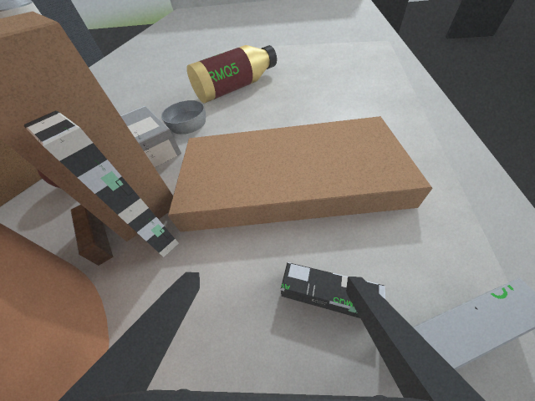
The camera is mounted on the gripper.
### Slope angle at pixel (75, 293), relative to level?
approximately 88 deg

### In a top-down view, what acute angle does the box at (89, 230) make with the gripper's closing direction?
approximately 52 deg

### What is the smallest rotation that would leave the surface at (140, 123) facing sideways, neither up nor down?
approximately 90 deg

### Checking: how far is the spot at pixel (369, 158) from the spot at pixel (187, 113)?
approximately 245 millimeters

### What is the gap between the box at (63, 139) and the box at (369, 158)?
approximately 7 millimeters

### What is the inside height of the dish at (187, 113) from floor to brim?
approximately 14 millimeters

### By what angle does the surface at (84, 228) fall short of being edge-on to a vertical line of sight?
approximately 89 deg

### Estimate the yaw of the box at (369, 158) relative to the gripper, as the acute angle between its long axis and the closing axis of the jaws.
approximately 5 deg

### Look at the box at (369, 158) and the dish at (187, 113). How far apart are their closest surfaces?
approximately 48 millimeters

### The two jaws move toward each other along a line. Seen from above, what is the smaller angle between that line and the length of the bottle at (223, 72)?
approximately 38 deg

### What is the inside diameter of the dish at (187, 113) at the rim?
approximately 53 millimeters

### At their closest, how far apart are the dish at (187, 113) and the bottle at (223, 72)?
approximately 16 millimeters

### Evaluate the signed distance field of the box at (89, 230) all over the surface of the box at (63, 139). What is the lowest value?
approximately 26 millimeters

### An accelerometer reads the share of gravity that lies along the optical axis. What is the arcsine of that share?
approximately 51 deg

